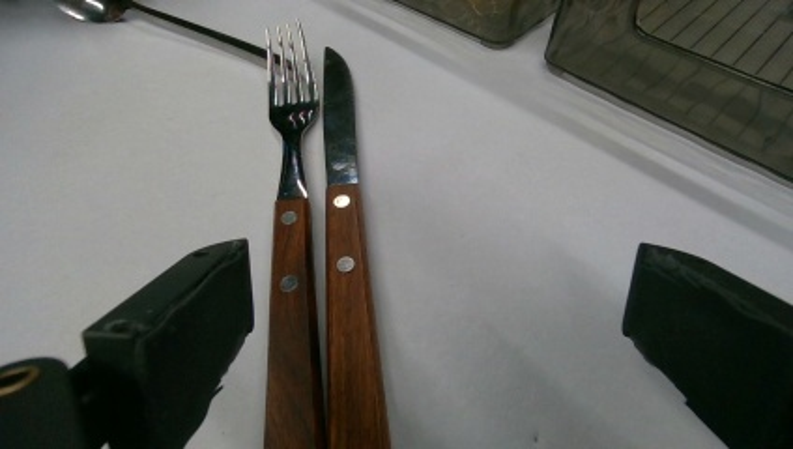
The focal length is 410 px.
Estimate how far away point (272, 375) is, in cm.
11.4
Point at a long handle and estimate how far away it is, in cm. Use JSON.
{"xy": [296, 410], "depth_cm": 10.8}
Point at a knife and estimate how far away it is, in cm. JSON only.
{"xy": [356, 395], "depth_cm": 10.8}
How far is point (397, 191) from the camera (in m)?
0.162
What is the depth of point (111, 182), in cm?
17.4
